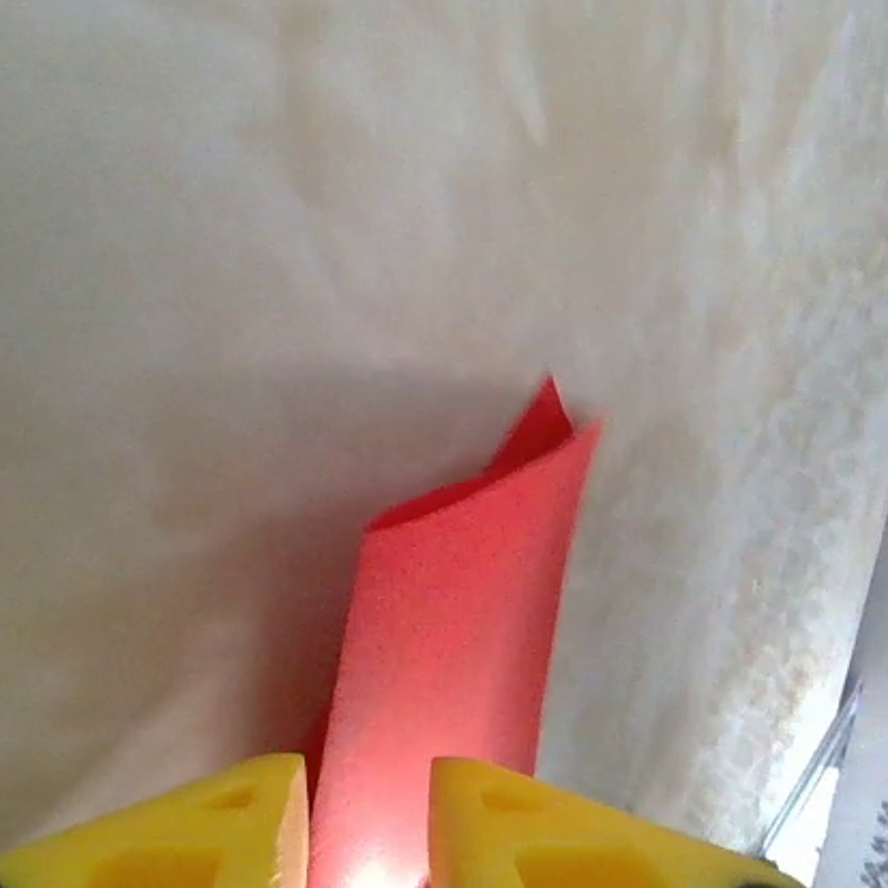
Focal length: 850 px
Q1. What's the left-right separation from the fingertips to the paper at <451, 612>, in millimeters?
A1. About 14 mm right, I think.

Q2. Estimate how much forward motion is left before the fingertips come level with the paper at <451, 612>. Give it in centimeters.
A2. It's 4.7 cm.

